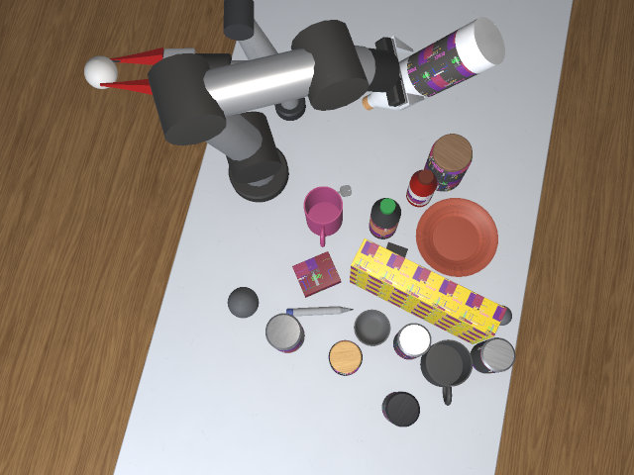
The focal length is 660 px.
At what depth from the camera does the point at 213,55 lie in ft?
4.377

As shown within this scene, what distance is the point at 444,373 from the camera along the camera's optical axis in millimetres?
1385

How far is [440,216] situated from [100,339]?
1.212m

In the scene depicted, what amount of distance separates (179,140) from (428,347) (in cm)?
61.5

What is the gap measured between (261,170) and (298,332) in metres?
0.332

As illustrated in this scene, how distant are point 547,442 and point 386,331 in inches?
34.94

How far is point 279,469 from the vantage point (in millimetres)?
1356

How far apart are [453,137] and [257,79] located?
0.485 meters

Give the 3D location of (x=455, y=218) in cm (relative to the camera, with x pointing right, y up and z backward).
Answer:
(30.5, 4.3, -146.1)

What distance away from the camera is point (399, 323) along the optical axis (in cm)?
141.6

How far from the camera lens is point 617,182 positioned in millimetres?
2149

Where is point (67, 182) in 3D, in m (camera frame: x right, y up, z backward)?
(-0.845, 0.187, -2.218)

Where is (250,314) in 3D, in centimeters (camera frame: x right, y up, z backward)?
(-14.1, -16.2, -138.7)

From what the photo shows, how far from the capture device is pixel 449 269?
1.425m

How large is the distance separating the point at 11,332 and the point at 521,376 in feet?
5.306

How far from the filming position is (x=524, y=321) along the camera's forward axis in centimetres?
205.8

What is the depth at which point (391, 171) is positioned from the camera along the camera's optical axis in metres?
1.495

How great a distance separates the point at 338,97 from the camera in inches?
43.63
